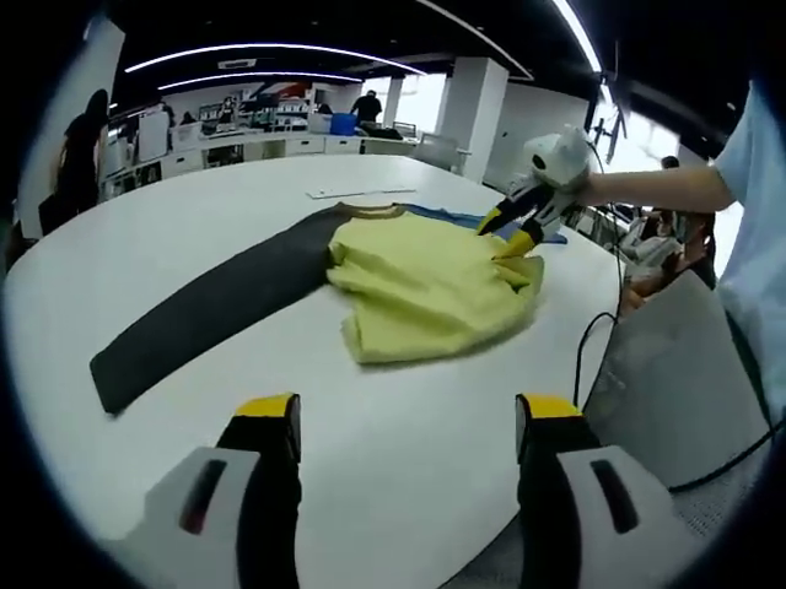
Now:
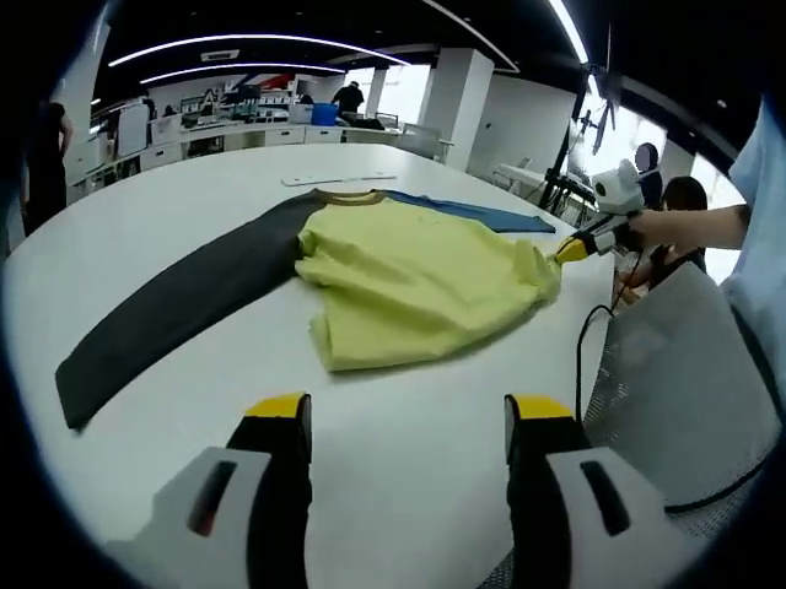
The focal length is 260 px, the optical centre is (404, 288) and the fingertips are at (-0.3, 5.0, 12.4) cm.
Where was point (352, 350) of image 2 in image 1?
[379, 346]
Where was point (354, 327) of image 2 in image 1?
[380, 326]
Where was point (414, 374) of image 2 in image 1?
[433, 368]
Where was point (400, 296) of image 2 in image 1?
[419, 301]
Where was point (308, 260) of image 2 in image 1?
[338, 269]
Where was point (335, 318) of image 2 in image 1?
[364, 319]
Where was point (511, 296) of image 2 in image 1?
[517, 302]
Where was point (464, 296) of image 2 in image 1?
[475, 301]
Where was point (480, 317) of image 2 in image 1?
[489, 320]
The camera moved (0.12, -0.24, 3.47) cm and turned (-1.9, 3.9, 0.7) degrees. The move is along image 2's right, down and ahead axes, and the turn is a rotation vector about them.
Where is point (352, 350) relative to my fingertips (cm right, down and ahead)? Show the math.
Same point in image 1: (379, 346)
Lens distortion: too large to triangulate
Estimated depth ≈ 17.2 cm
Right of the camera ≈ -3.6 cm
Down from the camera ≈ 4.3 cm
From the fingertips = (right, down, depth) - fingertips = (-3.6, 4.3, 17.2) - (-0.3, 5.0, 12.4) = (-3.3, -0.7, 4.8) cm
Is that point where the fingertips would close? no
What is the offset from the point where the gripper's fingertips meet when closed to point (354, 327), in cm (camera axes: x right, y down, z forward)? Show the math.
Same point in image 1: (380, 326)
Lens distortion: small
With the camera's turn undone = (380, 326) rotated by (1.9, -3.9, -0.7) degrees = (363, 318)
Disparity in x = 363 - 354 = 9 px, too small to triangulate
Estimated depth ≈ 19.4 cm
Right of the camera = (x - centre x) * depth / focal length = (354 - 404) * 19.4 / 260 = -3.7 cm
Down from the camera = (y - centre y) * depth / focal length = (327 - 288) * 19.4 / 260 = 2.9 cm
From the fingertips = (right, down, depth) - fingertips = (-3.7, 2.9, 19.4) - (-0.3, 5.0, 12.4) = (-3.4, -2.1, 7.0) cm
Is that point where the fingertips would close? no
